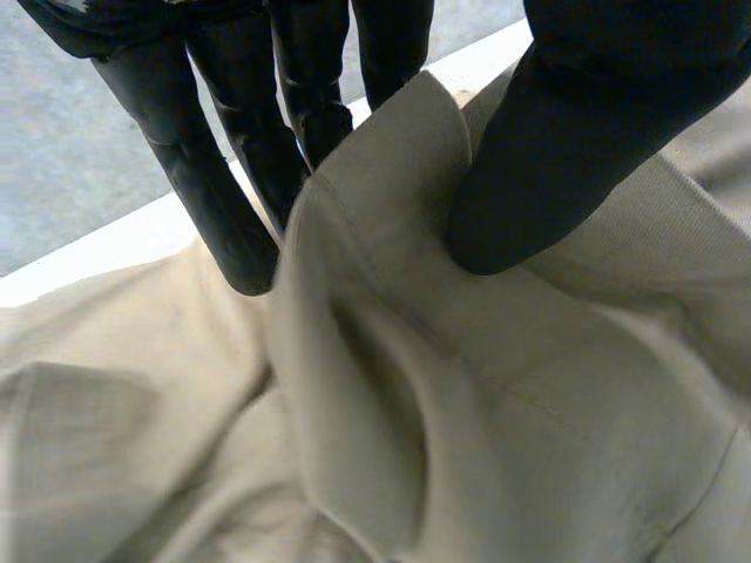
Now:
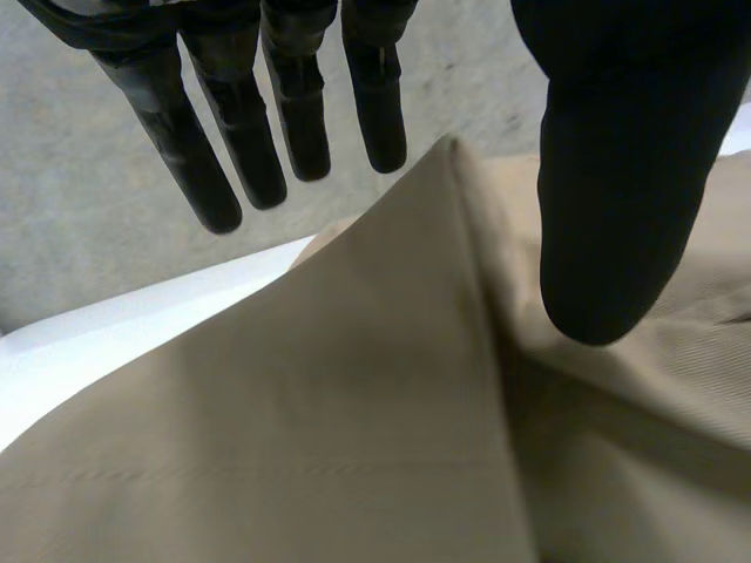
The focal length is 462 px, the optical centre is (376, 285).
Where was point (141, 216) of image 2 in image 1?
[53, 169]
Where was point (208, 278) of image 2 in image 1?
[140, 221]
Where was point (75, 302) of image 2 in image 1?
[9, 266]
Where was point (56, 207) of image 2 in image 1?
out of view
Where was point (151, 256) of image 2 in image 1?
[76, 208]
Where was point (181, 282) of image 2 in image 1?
[114, 228]
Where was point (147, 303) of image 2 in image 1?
[86, 255]
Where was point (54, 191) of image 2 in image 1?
out of view
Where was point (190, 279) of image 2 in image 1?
[122, 225]
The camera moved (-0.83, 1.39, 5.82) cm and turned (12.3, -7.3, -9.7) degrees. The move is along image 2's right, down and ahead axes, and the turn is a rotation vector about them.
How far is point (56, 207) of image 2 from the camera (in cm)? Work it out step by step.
In image 1: out of view, so can't triangulate
Estimated depth ≈ 60.8 cm
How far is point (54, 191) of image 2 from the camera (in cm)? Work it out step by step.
In image 1: out of view, so can't triangulate
Estimated depth ≈ 60.2 cm
